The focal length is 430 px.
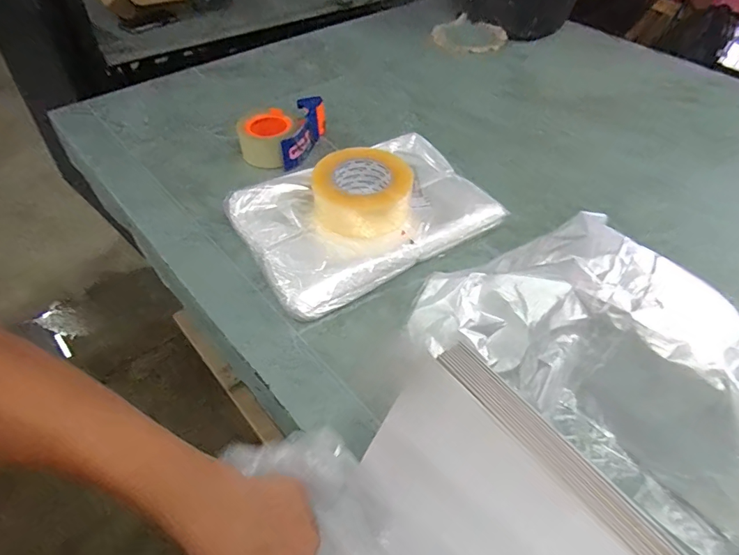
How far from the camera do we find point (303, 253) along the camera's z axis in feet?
1.788

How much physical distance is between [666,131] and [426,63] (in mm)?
525

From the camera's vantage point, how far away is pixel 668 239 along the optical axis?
647 millimetres

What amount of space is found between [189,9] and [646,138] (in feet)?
5.110

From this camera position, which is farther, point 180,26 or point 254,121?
point 180,26

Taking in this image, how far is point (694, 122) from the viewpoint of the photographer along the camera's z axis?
831 mm

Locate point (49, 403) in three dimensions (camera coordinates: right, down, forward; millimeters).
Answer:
(-190, 75, 257)

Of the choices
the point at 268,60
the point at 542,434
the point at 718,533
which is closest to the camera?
the point at 542,434

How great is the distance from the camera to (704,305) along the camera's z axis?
15.90 inches

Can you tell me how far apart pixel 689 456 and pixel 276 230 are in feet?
1.644

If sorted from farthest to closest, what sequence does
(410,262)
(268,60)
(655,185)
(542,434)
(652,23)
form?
(652,23) > (268,60) > (655,185) > (410,262) > (542,434)

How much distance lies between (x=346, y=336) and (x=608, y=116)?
0.716 metres

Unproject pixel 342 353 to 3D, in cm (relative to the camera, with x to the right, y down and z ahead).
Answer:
(-3.1, 8.8, 50.1)

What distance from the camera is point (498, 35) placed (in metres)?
1.122

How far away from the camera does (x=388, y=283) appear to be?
0.560 meters

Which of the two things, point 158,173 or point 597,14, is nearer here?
point 158,173

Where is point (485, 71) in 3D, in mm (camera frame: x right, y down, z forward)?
(268, -476, 998)

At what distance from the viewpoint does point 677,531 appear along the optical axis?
384 millimetres

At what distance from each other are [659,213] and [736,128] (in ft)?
1.175

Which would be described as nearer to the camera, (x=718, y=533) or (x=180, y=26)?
(x=718, y=533)

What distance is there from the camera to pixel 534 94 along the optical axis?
0.926m

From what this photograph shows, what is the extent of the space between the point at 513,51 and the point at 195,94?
2.580ft

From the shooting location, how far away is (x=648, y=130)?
0.815m
